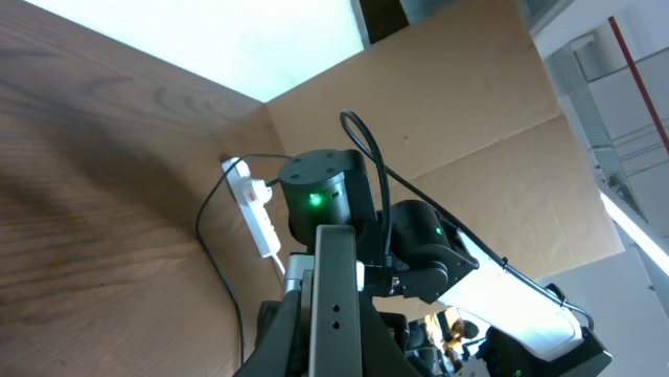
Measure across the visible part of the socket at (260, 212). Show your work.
Physical span: about 19.9 cm
Edges: (239, 163), (278, 251)
Apparent span = sqrt((278 - 239)^2 + (251 - 163)^2) = 96 px
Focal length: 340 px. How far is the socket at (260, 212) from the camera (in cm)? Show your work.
Distance = focal length * physical span / apparent span = 340 * 19.9 / 96 = 70.5 cm
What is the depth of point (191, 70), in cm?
73.4
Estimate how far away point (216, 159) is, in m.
0.678
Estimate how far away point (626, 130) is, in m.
2.696
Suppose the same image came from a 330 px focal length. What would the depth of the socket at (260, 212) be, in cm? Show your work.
Distance = focal length * physical span / apparent span = 330 * 19.9 / 96 = 68.4 cm
